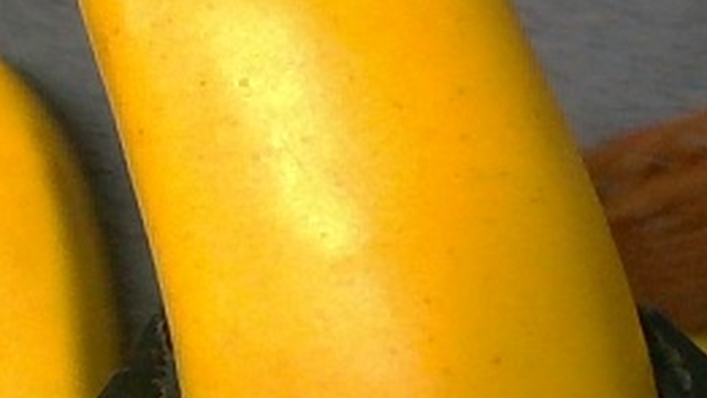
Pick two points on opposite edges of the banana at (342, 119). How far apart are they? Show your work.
Actual size ≈ 3.3 cm
Endpoints: (128, 164), (542, 78)
Apparent size = √((542 - 128)² + (164 - 78)²) = 423 px
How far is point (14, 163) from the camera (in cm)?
25.2
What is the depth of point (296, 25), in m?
0.078
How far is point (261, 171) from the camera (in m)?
0.076
